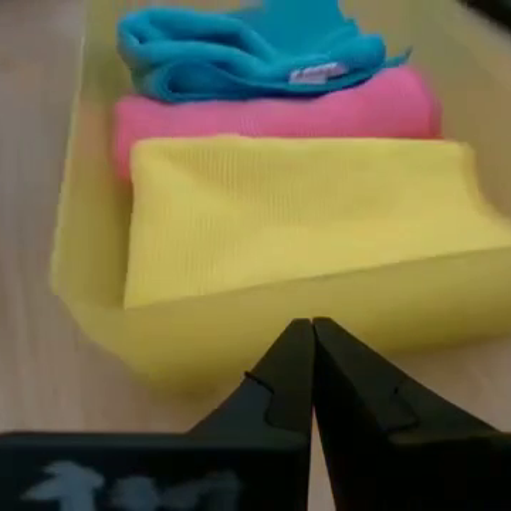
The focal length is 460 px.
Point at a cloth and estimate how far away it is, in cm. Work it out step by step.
Pixel: (264, 210)
Edges: (131, 225), (473, 170)
Span in the image = sqrt((473 - 131)^2 + (225 - 170)^2) = 346 px
Real span: about 14.4 cm
Depth = focal length * real span / span in the image = 460 * 14.4 / 346 = 19.1 cm
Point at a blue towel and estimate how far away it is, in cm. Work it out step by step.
Pixel: (280, 48)
Edges: (123, 55), (384, 44)
Span in the image = sqrt((384 - 123)^2 + (55 - 44)^2) = 261 px
Real span: about 13.4 cm
Depth = focal length * real span / span in the image = 460 * 13.4 / 261 = 23.6 cm
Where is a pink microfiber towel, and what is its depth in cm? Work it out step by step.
Pixel: (386, 108)
Edges: (114, 138), (435, 97)
Span in the image = sqrt((435 - 114)^2 + (138 - 97)^2) = 324 px
Real span: about 14.9 cm
Depth = focal length * real span / span in the image = 460 * 14.9 / 324 = 21.2 cm
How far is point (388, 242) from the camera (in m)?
0.17
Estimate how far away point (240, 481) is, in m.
0.04
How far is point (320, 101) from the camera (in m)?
0.22
